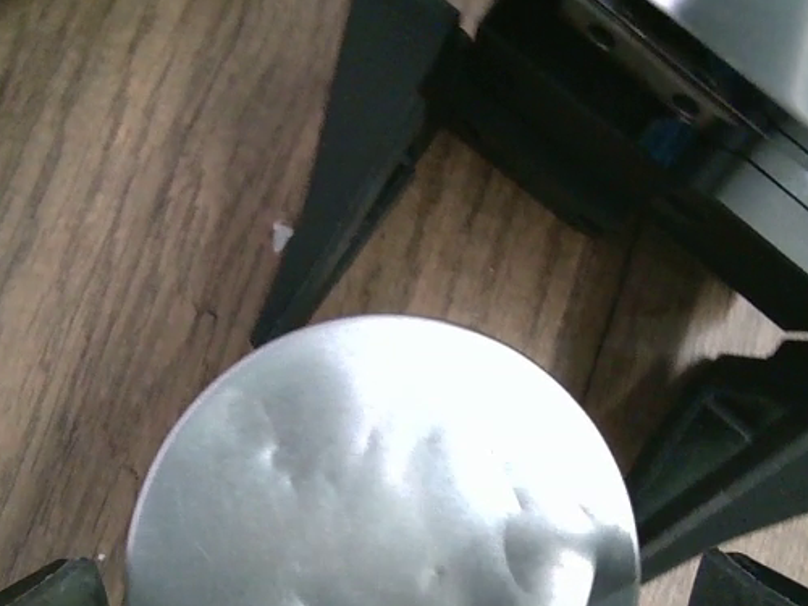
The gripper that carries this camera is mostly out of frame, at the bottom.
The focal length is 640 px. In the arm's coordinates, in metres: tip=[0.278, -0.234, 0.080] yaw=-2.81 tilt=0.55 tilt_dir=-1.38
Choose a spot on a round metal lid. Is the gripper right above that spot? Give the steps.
Round metal lid: at (383, 540)
Where the gripper would land: (398, 591)
Error right in the picture ≈ -0.002 m
Error up in the picture ≈ 0.008 m
Picture right, in the arm's axes = (cos(yaw), sin(yaw)) = (cos(-2.81), sin(-2.81)) = (-0.946, -0.326)
Picture up, in the arm's axes = (-sin(yaw), cos(yaw)) = (0.326, -0.946)
Move = error right × picture right + error up × picture up = -0.002 × (-0.946, -0.326) + 0.008 × (0.326, -0.946) = (0.005, -0.007) m
Goal = tip + move = (0.278, -0.234) + (0.005, -0.007) = (0.283, -0.241) m
Distance to move = √(0.005² + (-0.007)²) = 0.009 m
Lined up (within 0.02 m)? 0.009 < 0.02, so yes
